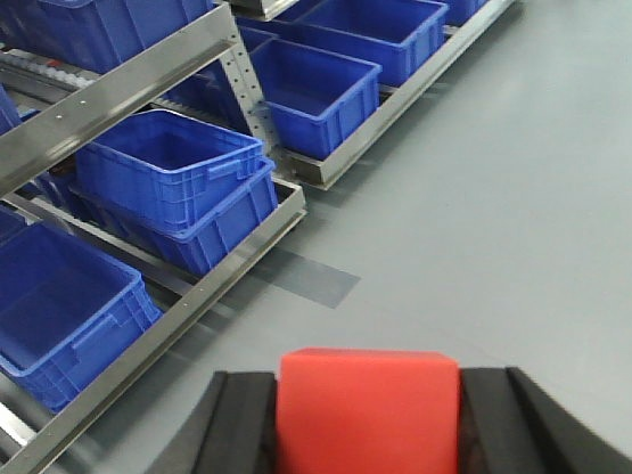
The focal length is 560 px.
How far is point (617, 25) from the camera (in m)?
2.357
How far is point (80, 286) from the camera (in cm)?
158.9
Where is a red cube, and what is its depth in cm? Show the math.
Position in the image: (367, 446)
Opposite edges: (277, 444), (458, 450)
Size in the image = sqrt((458 - 277)**2 + (450 - 444)**2) = 181 px
True size ~ 3.4 cm
Depth = focal length * true size / size in the image = 560 * 3.4 / 181 = 10.5 cm
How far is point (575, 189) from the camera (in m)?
1.677
